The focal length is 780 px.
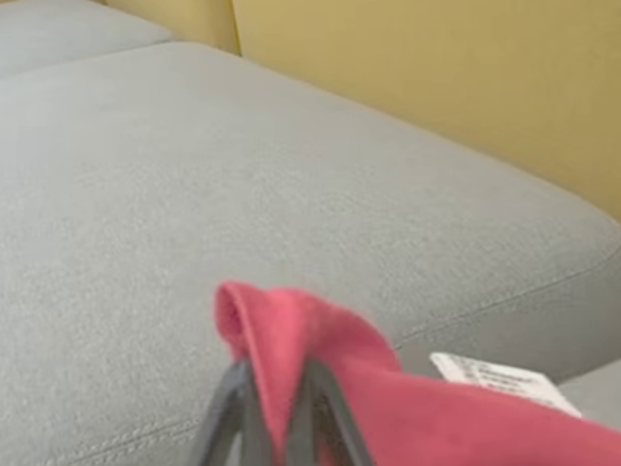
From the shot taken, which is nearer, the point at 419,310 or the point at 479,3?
the point at 419,310

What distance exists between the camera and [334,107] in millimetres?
898

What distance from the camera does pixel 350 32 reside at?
1.045 m

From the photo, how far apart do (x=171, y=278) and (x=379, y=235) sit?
151 millimetres

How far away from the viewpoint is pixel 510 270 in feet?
1.762

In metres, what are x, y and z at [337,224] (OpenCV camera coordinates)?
(0.019, -0.006, 0.585)

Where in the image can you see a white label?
(508, 375)

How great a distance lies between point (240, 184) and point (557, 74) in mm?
291

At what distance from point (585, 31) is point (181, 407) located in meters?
0.449

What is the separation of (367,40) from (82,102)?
1.223 ft

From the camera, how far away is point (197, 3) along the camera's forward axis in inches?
62.60

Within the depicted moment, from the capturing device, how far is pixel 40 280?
1.860 ft

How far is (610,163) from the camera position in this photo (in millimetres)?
668

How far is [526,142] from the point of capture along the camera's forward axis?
76.3cm

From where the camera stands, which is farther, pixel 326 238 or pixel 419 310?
pixel 326 238

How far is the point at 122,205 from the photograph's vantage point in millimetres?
662

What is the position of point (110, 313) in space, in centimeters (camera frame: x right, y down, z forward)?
(-13.3, 5.4, 51.2)
